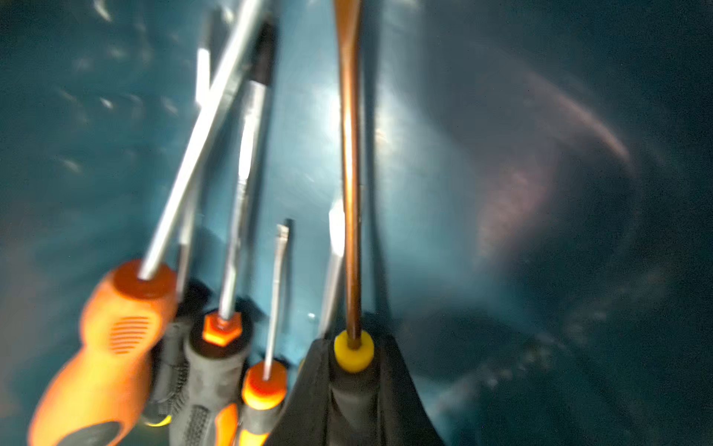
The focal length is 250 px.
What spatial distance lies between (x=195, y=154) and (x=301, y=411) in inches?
2.81

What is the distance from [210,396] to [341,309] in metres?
0.06

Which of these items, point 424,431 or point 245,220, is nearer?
point 424,431

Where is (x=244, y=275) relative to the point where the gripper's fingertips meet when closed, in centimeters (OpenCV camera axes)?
(-4.4, -2.9, 0.5)

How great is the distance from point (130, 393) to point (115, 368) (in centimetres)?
1.8

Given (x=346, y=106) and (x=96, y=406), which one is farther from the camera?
(x=96, y=406)

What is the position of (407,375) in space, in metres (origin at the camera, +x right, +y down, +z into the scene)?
(0.017, 0.044, 0.074)

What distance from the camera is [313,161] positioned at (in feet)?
0.25

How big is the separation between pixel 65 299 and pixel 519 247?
0.469 ft

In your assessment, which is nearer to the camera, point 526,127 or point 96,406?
point 526,127

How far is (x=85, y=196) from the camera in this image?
0.227 feet

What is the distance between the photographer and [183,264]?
3.73 inches

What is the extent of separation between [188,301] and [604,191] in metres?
0.14

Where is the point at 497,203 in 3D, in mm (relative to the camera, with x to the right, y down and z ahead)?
(40, -3, 69)

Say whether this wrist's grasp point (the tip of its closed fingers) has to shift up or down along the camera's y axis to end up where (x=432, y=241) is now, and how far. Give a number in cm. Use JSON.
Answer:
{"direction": "up", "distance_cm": 4.3}

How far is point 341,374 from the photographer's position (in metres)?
0.08

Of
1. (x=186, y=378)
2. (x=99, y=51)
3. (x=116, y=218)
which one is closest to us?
(x=99, y=51)

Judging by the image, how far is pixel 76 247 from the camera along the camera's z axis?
0.07 metres

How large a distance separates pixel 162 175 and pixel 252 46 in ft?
0.17

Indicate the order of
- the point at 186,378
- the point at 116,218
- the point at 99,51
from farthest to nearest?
the point at 186,378 > the point at 116,218 > the point at 99,51

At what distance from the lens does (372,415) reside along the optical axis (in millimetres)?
79

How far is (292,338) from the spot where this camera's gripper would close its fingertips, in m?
0.03

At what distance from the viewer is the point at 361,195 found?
0.250 feet

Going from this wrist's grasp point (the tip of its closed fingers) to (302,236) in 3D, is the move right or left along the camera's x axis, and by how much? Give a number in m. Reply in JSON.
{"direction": "left", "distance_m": 0.018}

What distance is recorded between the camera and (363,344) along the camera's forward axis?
0.08 m

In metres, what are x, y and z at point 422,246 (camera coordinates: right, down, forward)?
(0.022, 0.009, 0.078)

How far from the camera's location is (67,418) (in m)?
0.09
